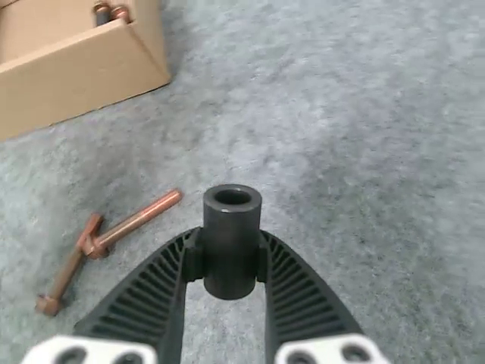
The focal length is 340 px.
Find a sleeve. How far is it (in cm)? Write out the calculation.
Pixel: (231, 227)
Opposite edges: (228, 299), (233, 185)
Apparent size = sqrt((233 - 228)^2 + (299 - 185)^2) = 114 px
Real size: about 4.1 cm
Depth = focal length * real size / apparent size = 340 * 4.1 / 114 = 12.2 cm
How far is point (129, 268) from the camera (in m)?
0.237
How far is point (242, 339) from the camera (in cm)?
20.4
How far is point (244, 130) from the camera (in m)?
0.252
